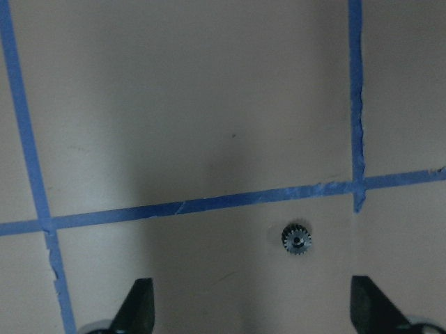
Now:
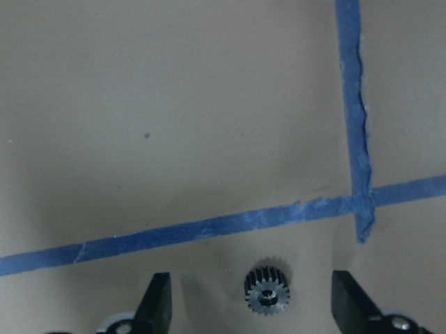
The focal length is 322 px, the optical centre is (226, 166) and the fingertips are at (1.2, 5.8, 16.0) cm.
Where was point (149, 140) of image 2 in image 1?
[234, 138]
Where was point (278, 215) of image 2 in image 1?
[306, 191]
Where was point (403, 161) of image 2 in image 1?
[384, 161]
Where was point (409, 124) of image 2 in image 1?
[389, 140]
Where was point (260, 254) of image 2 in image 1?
[293, 215]
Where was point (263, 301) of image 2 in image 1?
[294, 245]
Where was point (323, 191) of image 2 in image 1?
[335, 177]
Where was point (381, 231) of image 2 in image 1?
[369, 205]
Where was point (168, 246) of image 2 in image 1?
[236, 207]
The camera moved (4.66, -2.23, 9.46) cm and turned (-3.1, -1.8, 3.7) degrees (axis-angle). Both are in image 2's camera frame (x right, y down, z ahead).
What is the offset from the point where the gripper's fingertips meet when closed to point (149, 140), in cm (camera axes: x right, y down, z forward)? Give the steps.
Match in image 1: (234, 138)
Lens distortion: small
With the camera's turn undone = (234, 138) rotated by (3.1, 1.8, -3.7) degrees = (242, 120)
Parallax in x = 242 − 149 = 93 px
Pixels from centre = 242 − 226 = 16 px
Depth = (focal length × move right − pixels from centre × move ahead) ÷ parallax = (322 × 4.66 − 16 × 9.46) ÷ 93 = (1500.52 − 151.36) ÷ 93 = 1349.16 ÷ 93 = 14.5 cm
Right of the camera = (x − centre x) × depth ÷ focal length = (149 − 226) × 14.5 ÷ 322 = -3.5 cm
Down from the camera = (y − centre y) × depth ÷ focal length = (140 − 166) × 14.5 ÷ 322 = -1.2 cm
Offset = (right, down, depth) − fingertips = (-3.5, -1.2, 14.5) − (1.2, 5.8, 16.0) = (-4.7, -7.0, -1.5) cm
Between the fingers? no
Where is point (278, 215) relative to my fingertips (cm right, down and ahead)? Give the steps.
Match in image 1: (306, 191)
Lens distortion: small
With the camera's turn undone = (306, 191) rotated by (3.1, 1.8, -3.7) degrees = (318, 168)
Parallax in y = 168 − 215 = -47 px
Pixels from centre = 168 − 166 = 2 px
Depth = (focal length × move down − pixels from centre × move ahead) ÷ parallax = (322 × (-2.23) − 2 × 9.46) ÷ (-47) = (-718.06 − 18.92) ÷ (-47) = -736.98 ÷ (-47) = 15.7 cm
Right of the camera = (x − centre x) × depth ÷ focal length = (278 − 226) × 15.7 ÷ 322 = 2.5 cm
Down from the camera = (y − centre y) × depth ÷ focal length = (215 − 166) × 15.7 ÷ 322 = 2.4 cm
Offset = (right, down, depth) − fingertips = (2.5, 2.4, 15.7) − (1.2, 5.8, 16.0) = (1.3, -3.4, -0.3) cm
Between the fingers? no
